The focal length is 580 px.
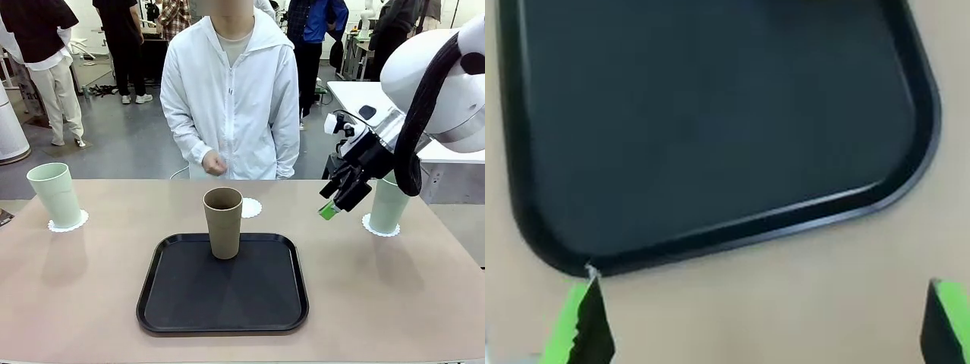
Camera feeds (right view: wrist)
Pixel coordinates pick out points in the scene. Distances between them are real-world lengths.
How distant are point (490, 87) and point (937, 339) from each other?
1.153ft

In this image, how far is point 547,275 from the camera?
13.87 inches

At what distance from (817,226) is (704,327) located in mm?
88

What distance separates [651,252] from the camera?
334mm

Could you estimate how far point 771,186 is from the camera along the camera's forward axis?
0.327 m

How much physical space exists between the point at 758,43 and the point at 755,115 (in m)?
0.045

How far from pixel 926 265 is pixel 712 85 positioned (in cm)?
16.3

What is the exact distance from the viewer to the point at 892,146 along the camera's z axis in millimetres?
315

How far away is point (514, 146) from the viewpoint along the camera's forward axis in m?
0.358

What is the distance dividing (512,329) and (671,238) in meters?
0.125

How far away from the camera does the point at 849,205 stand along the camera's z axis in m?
0.313

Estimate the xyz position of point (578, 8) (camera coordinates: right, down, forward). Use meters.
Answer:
(-0.103, -0.116, 0.375)

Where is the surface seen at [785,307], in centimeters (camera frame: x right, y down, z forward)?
(3.2, 7.0, 31.7)

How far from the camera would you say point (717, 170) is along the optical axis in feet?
1.103

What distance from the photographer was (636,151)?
1.146 feet

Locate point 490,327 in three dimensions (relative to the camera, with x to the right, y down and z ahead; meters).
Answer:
(-0.157, 0.099, 0.356)

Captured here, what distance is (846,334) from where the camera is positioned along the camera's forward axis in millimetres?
308

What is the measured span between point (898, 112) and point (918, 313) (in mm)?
113
